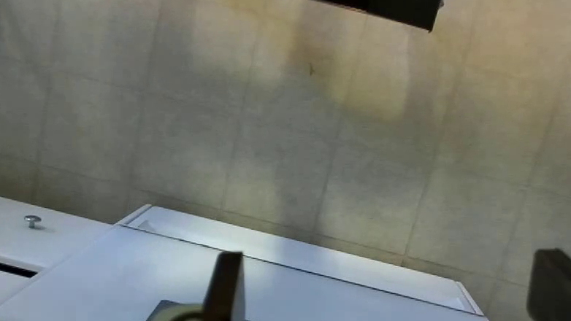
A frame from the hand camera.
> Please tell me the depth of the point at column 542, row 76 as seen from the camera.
approx. 121.3 centimeters
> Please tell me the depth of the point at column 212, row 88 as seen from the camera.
approx. 126.5 centimeters
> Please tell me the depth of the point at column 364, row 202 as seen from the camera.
approx. 127.1 centimeters
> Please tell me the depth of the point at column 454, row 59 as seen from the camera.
approx. 122.1 centimeters
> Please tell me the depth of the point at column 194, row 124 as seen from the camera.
approx. 127.6 centimeters
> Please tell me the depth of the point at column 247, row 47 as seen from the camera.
approx. 125.0 centimeters
